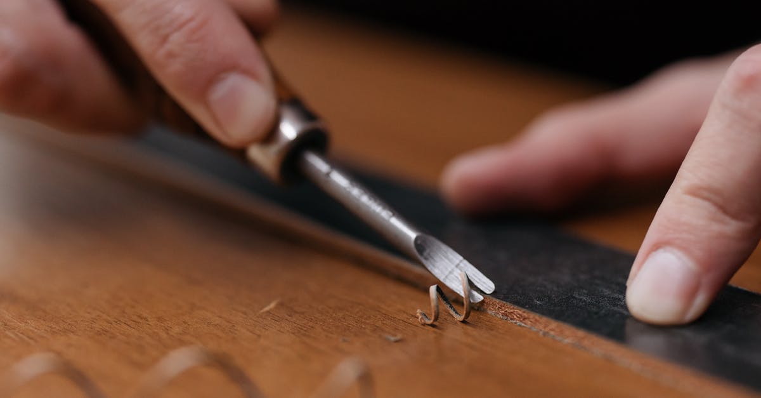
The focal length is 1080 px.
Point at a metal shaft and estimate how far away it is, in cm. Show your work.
Pixel: (358, 200)
Edge pixels: (300, 155), (416, 252)
Size in the image = sqrt((416 - 300)**2 + (252 - 155)**2) = 151 px
Real size ~ 3.1 cm
Distance from the camera = focal length * real size / size in the image = 1080 * 3.1 / 151 = 22.2 cm
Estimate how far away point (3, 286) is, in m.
0.21
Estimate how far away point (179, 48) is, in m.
0.22
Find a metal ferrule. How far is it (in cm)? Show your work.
Pixel: (288, 142)
Edge pixels: (264, 172), (311, 113)
Size in the image = sqrt((311 - 264)**2 + (172 - 113)**2) = 75 px
Real size ~ 1.6 cm
Distance from the camera = focal length * real size / size in the image = 1080 * 1.6 / 75 = 23.0 cm
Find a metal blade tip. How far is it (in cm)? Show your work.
Pixel: (450, 266)
Edge pixels: (415, 239), (488, 292)
Size in the image = sqrt((488 - 415)**2 + (292 - 239)**2) = 90 px
Real size ~ 1.7 cm
Distance from the camera = focal length * real size / size in the image = 1080 * 1.7 / 90 = 20.4 cm
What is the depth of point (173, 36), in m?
0.22
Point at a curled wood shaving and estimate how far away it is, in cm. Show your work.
Pixel: (446, 303)
Edge pixels: (418, 319), (469, 290)
Size in the image = sqrt((469 - 418)**2 + (319 - 290)**2) = 59 px
Real size ~ 1.1 cm
Distance from the camera = focal length * real size / size in the image = 1080 * 1.1 / 59 = 20.1 cm
